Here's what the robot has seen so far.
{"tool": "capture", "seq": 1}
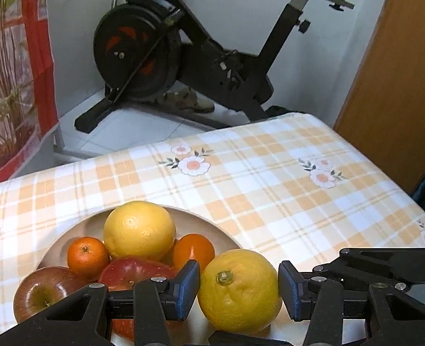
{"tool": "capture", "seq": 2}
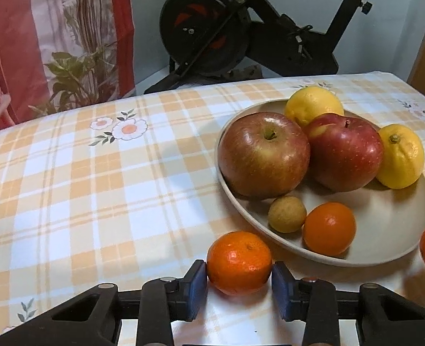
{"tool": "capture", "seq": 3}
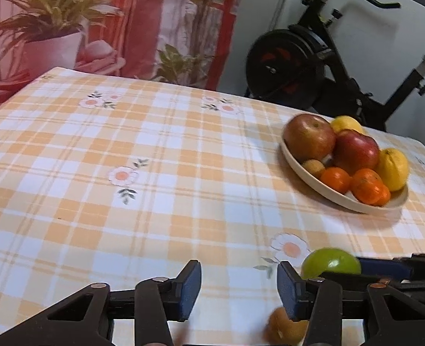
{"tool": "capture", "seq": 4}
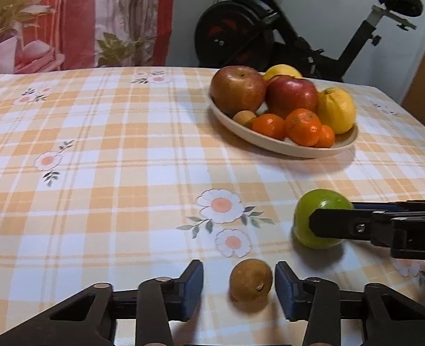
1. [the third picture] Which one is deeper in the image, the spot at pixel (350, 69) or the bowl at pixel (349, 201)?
the spot at pixel (350, 69)
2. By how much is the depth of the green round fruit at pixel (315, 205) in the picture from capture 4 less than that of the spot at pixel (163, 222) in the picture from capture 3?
5.4 cm
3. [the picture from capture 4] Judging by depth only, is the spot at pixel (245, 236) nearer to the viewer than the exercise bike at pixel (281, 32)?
yep
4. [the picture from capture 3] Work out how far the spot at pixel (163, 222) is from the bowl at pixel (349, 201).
19.1 cm
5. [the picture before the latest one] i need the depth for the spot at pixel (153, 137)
34.1 cm
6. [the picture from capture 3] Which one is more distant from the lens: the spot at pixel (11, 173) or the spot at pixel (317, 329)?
the spot at pixel (11, 173)
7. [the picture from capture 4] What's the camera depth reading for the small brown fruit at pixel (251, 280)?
14.5 cm
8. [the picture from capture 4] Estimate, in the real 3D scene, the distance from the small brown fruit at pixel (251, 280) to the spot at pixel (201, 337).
4.8 cm
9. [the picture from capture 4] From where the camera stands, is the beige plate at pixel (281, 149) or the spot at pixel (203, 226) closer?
the spot at pixel (203, 226)
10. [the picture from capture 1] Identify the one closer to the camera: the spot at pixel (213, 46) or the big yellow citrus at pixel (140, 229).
the big yellow citrus at pixel (140, 229)
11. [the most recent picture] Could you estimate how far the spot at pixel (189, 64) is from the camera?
165.1 cm
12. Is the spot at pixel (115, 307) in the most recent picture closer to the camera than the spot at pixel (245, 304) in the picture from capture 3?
yep
